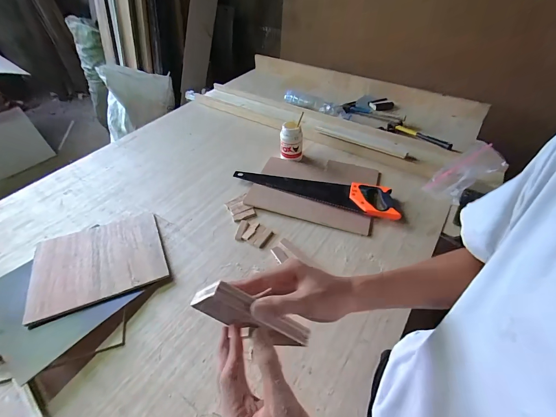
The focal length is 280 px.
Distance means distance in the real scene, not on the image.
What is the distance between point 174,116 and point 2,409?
107.5 cm

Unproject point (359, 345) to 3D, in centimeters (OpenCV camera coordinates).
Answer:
(16.7, 28.2, 56.8)

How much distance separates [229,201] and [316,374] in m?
0.527

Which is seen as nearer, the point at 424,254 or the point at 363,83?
the point at 424,254

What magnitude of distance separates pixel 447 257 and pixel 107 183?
1.011m

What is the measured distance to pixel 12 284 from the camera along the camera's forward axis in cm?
65.2

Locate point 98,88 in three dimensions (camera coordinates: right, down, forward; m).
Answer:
(-1.498, -1.003, 2.303)

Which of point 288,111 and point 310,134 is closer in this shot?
point 310,134

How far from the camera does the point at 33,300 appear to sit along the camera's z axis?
0.571 metres

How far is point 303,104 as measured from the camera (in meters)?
1.196

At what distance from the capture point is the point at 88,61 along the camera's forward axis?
224.7cm

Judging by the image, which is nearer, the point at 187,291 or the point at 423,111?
the point at 187,291

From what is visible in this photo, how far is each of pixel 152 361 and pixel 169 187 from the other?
0.546 meters

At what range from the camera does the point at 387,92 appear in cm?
124.6

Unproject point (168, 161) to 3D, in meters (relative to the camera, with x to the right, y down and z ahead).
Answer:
(-0.417, -0.181, 1.055)

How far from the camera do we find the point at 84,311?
60.7cm

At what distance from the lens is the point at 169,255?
0.738m

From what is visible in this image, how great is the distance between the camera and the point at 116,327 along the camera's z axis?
1.983ft

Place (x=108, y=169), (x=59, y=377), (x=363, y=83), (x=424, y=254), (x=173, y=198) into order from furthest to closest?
(x=363, y=83) → (x=108, y=169) → (x=173, y=198) → (x=424, y=254) → (x=59, y=377)

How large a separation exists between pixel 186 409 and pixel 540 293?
555 millimetres

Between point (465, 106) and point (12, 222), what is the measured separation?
1647 millimetres

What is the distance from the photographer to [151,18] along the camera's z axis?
1949mm

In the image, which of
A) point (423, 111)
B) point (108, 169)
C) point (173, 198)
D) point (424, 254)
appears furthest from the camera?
point (423, 111)
